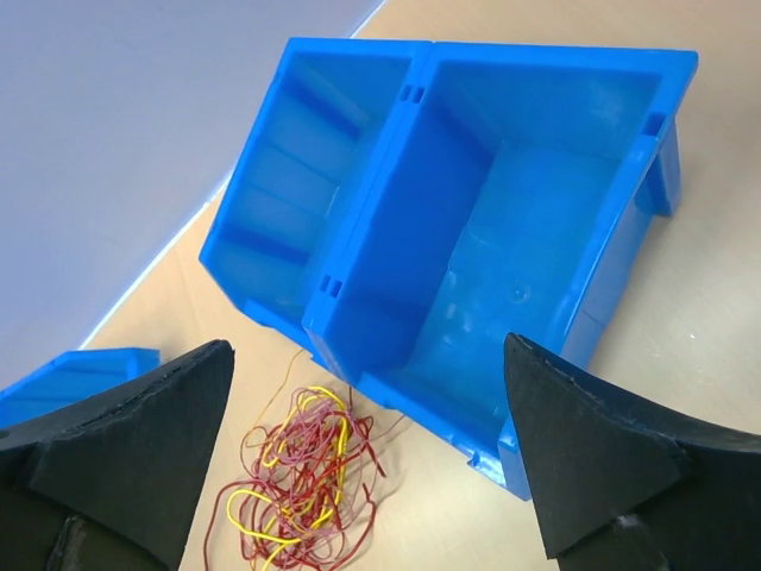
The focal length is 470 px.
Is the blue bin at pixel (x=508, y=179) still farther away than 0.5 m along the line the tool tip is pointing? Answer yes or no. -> No.
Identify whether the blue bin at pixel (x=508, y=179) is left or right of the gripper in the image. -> right
